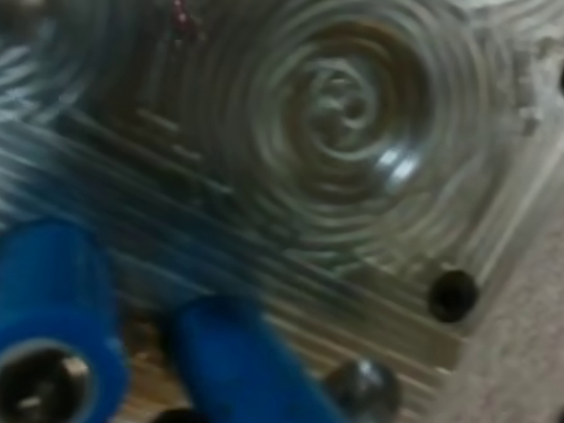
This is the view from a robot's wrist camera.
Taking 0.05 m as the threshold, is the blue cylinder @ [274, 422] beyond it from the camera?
yes
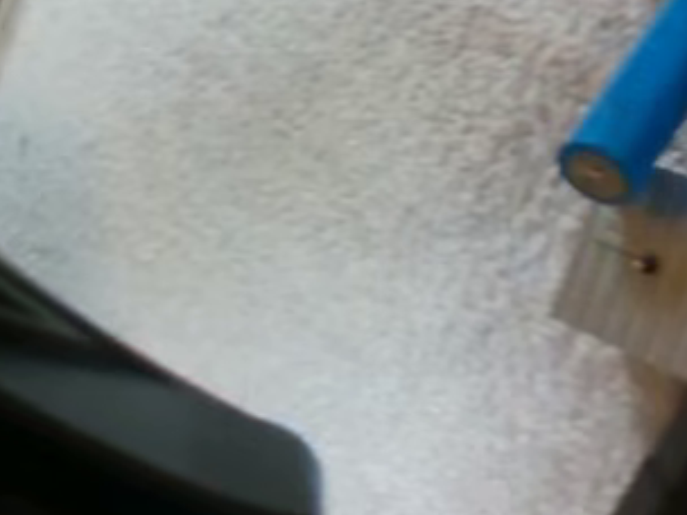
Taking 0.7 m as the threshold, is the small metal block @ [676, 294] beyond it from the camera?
no
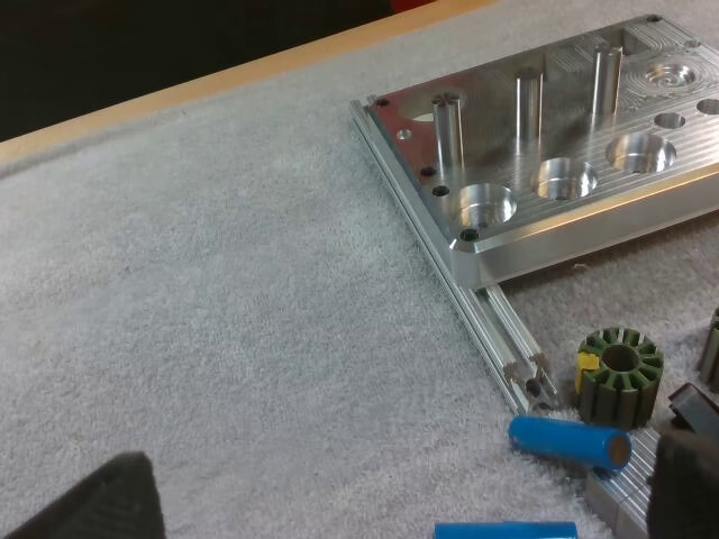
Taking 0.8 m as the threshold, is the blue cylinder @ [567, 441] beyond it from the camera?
no
